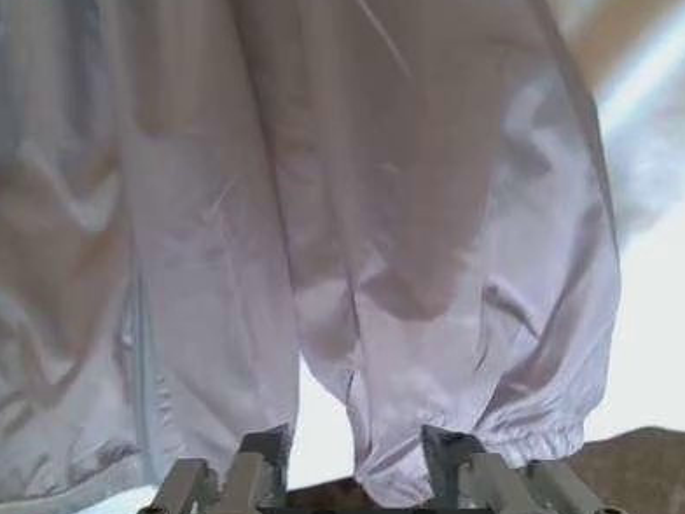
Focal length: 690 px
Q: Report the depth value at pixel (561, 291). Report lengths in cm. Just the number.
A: 27.3
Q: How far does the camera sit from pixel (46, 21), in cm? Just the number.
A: 28.1
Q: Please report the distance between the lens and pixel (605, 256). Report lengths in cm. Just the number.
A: 27.2
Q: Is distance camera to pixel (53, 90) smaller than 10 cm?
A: no
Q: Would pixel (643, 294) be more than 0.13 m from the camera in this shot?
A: yes
